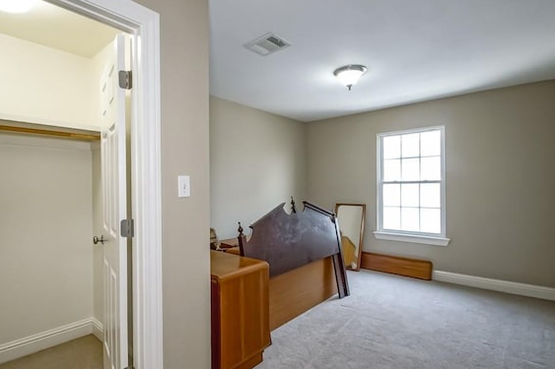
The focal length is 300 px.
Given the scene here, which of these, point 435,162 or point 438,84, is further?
point 435,162

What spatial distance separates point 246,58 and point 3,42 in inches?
73.3

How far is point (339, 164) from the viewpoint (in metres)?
5.07

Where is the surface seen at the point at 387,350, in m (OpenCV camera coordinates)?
(0.86, 1.30, 2.35)

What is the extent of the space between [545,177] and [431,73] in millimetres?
1807

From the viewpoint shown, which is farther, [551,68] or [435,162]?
[435,162]

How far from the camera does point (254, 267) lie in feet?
7.02

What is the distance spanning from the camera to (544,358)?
2276mm

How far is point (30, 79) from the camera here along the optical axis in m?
2.24

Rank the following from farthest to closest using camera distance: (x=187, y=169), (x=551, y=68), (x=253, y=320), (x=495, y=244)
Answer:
1. (x=495, y=244)
2. (x=551, y=68)
3. (x=253, y=320)
4. (x=187, y=169)

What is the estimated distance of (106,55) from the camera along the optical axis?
7.70 feet

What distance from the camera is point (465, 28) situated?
7.62 feet

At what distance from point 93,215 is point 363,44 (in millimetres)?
2770

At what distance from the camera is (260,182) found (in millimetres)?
4591

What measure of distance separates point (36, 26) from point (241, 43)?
4.80 feet

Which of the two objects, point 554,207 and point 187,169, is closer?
point 187,169

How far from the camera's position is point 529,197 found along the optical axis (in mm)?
3576

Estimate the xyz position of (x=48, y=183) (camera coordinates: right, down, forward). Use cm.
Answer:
(-186, -1, 234)

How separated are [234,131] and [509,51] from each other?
3.07m

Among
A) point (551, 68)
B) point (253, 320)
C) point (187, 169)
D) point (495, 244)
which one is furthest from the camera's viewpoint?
point (495, 244)

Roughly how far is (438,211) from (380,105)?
171 cm

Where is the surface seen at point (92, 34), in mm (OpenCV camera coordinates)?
(-1401, -1130, 2188)

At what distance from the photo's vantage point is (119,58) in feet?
4.96
